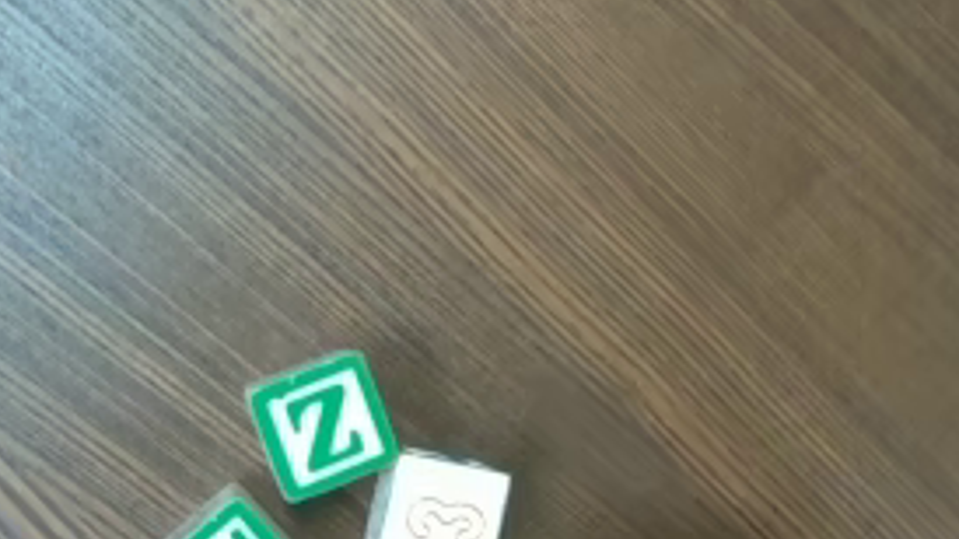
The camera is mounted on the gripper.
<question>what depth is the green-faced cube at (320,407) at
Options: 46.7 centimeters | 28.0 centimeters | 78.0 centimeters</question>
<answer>28.0 centimeters</answer>
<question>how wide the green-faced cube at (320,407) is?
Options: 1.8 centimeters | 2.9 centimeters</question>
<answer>2.9 centimeters</answer>
